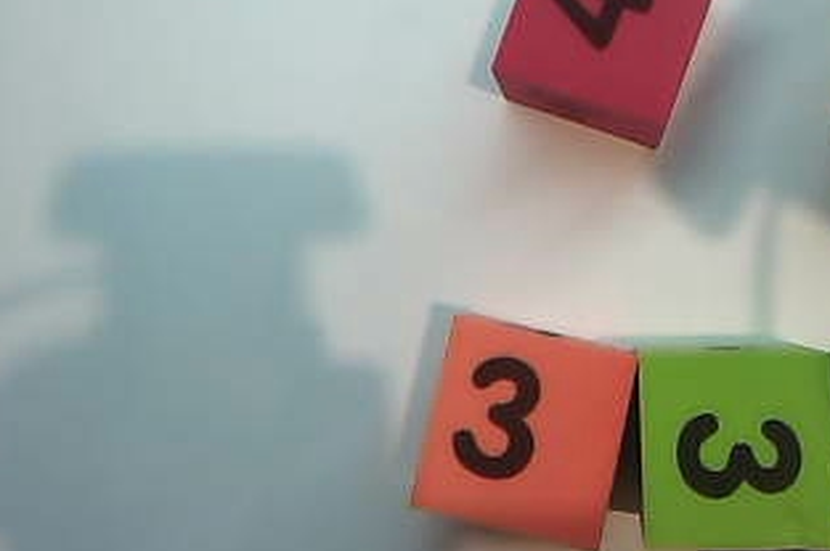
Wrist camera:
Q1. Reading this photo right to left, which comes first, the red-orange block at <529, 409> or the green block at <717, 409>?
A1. the green block

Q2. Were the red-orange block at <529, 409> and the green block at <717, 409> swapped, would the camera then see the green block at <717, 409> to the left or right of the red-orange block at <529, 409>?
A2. left

